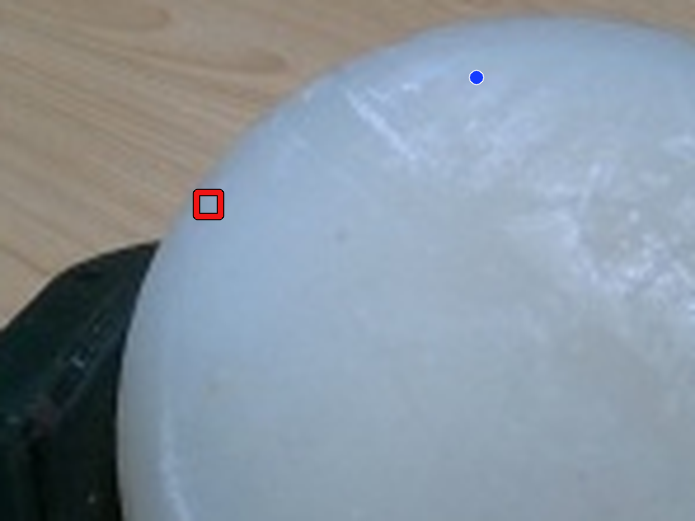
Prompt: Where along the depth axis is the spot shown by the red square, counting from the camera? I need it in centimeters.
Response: That's 8.1 centimetres.

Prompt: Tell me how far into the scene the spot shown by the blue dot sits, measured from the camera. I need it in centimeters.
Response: The depth is 8.0 centimetres.

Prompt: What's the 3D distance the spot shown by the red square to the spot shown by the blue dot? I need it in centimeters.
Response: approx 2.3 centimetres

